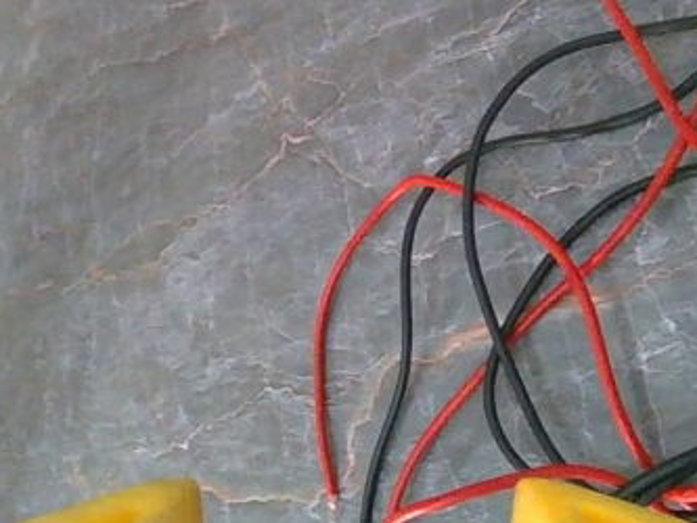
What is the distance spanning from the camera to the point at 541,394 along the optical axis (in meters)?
0.227

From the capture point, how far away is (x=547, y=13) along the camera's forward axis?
238 millimetres

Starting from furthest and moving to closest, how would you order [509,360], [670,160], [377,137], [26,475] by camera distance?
[26,475], [377,137], [509,360], [670,160]

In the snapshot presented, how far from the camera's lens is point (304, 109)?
0.297 metres

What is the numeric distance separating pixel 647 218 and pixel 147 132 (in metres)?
0.226

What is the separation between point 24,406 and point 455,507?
0.791 ft

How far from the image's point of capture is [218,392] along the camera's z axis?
1.015 ft

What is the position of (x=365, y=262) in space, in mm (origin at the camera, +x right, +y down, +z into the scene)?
(6, 0, 272)

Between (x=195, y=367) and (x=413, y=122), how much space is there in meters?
0.129

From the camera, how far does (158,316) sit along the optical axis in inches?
13.27

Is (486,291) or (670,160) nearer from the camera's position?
(670,160)

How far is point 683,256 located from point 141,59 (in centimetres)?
25.7

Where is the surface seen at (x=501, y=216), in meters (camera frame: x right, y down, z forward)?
(0.045, -0.013, 0.241)

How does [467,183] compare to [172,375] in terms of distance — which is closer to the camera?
[467,183]

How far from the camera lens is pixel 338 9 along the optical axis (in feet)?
0.961

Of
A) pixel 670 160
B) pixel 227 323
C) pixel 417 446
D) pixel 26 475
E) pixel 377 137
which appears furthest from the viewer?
pixel 26 475

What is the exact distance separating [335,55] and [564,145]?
0.099 m

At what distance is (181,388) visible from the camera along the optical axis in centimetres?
32.3

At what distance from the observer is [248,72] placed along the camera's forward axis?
320mm

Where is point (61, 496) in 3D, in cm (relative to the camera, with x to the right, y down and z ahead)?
(-12.6, 10.3, 36.6)

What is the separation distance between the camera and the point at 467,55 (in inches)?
10.02

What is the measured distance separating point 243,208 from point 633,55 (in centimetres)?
15.4

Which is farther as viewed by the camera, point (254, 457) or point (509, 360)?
point (254, 457)
